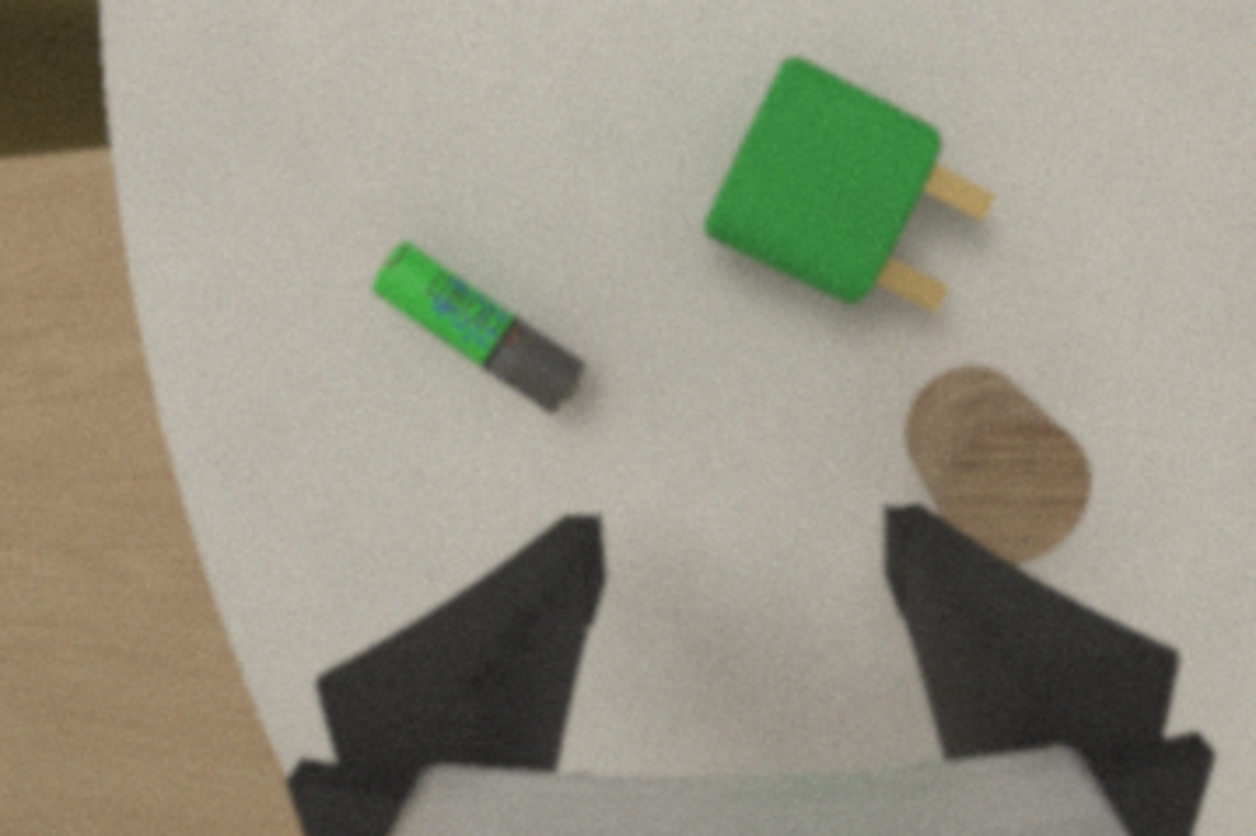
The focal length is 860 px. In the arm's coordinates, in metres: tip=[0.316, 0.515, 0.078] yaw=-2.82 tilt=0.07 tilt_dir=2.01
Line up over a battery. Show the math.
Battery: pixel (477, 327)
Where the gripper would land: (740, 475)
Gap right in the picture ~ -0.056 m
Gap up in the picture ~ 0.042 m
Picture right, in the arm's axes = (cos(yaw), sin(yaw)) = (cos(-2.82), sin(-2.82)) = (-0.949, -0.316)
Picture up, in the arm's axes = (-sin(yaw), cos(yaw)) = (0.316, -0.949)
Move = gap right * picture right + gap up * picture up = -0.056 * (-0.949, -0.316) + 0.042 * (0.316, -0.949) = (0.066, -0.022) m
Target = tip + move = (0.316, 0.515) + (0.066, -0.022) = (0.382, 0.493) m
Distance to move = sqrt(0.066**2 + (-0.022)**2) = 0.070 m
Lined up before the move (within 0.02 m)? 0.070 >= 0.02, so no
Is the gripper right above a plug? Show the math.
Plug: pixel (834, 187)
Where the gripper would land: (740, 475)
Gap right in the picture ~ 0.020 m
Gap up in the picture ~ 0.068 m
Picture right, in the arm's axes = (cos(yaw), sin(yaw)) = (cos(-2.82), sin(-2.82)) = (-0.949, -0.316)
Picture up, in the arm's axes = (-sin(yaw), cos(yaw)) = (0.316, -0.949)
Move = gap right * picture right + gap up * picture up = 0.020 * (-0.949, -0.316) + 0.068 * (0.316, -0.949) = (0.003, -0.071) m
Target = tip + move = (0.316, 0.515) + (0.003, -0.071) = (0.319, 0.444) m
Distance to move = sqrt(0.003**2 + (-0.071)**2) = 0.071 m
Lined up (within 0.02 m)? 0.071 >= 0.02, so no
